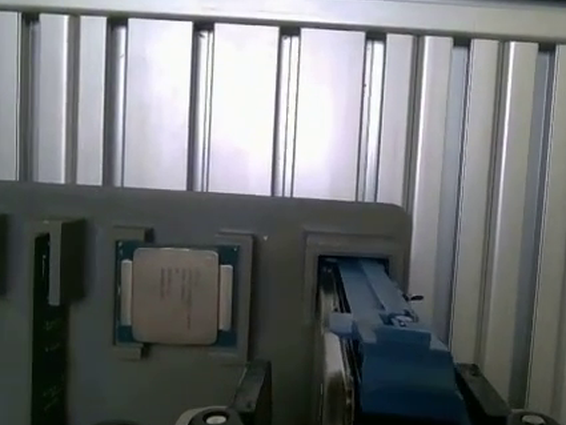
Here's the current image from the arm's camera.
quick q: the spot at column 43, row 5 under 40 cm from the cam? Write 1 for yes and 0 for no. 1
i need the depth for the spot at column 107, row 172
I need it in centimeters. Around 24.7 cm.
distance camera the spot at column 418, row 167
I need it in centimeters. Around 23.9 cm.
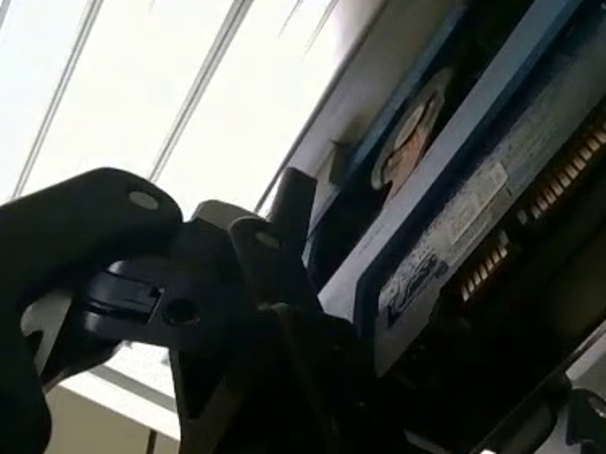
quick q: the spot at column 66, row 208 under 21 cm from the cam? Write 1 for yes and 0 for no. 1
i need the depth for the spot at column 289, row 253
I need it in centimeters. Around 11.7 cm.
distance camera the spot at column 181, row 327
I need it in centimeters. Around 10.2 cm.
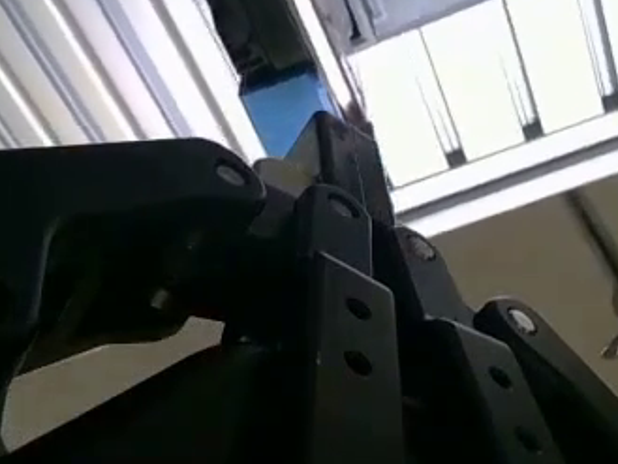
quick q: the spot at column 62, row 333 under 5 cm from the cam? Write 1 for yes and 0 for no. 0
i need the depth for the spot at column 327, row 87
I need it in centimeters. Around 18.0 cm.
distance camera the spot at column 203, row 128
I need it in centimeters. Around 35.7 cm.
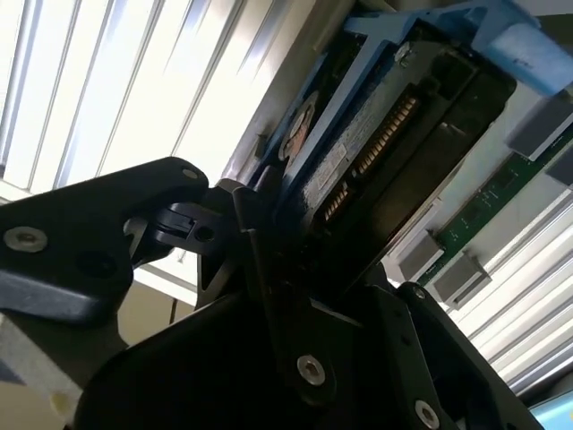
quick q: the spot at column 534, row 304 under 10 cm from the cam? Write 1 for yes and 0 for no. 0
i need the depth for the spot at column 214, row 107
I need it in centimeters. Around 22.2 cm.
distance camera the spot at column 395, row 111
I need it in centimeters. Around 8.9 cm.
